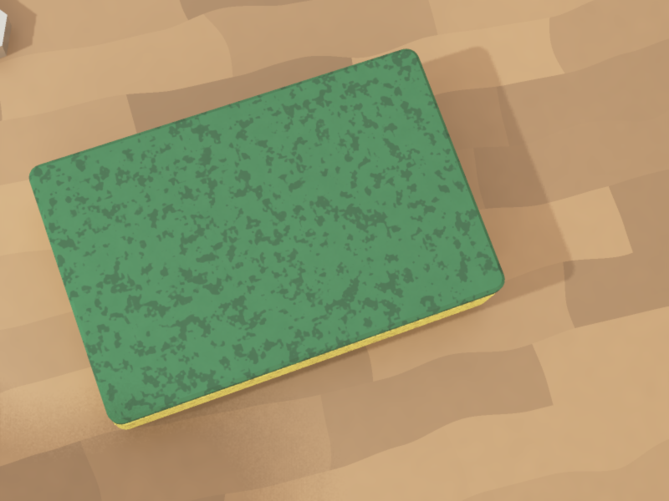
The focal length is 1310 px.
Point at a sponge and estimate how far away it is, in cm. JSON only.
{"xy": [264, 236], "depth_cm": 34.4}
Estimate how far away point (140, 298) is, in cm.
33.7
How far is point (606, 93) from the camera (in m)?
0.388
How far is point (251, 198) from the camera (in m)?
0.345
